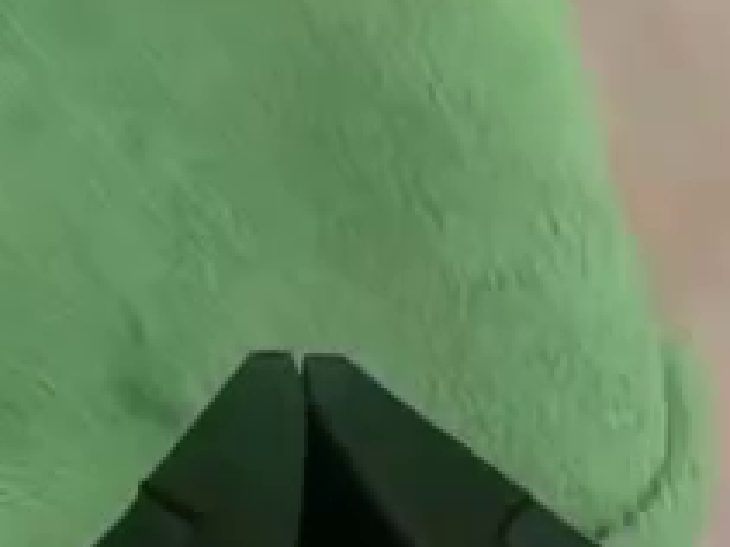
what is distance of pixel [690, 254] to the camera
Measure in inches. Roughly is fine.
The camera is 9 inches from pixel [690, 254].
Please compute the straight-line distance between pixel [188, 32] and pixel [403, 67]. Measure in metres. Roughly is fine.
Approximately 0.03 metres.
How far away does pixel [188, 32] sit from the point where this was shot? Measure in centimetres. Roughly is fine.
Somewhere near 17 centimetres.
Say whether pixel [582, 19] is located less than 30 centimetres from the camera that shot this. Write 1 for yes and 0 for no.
1
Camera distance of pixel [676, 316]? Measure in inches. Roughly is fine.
Roughly 9 inches.
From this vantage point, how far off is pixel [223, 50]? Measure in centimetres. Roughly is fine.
Its depth is about 17 centimetres.
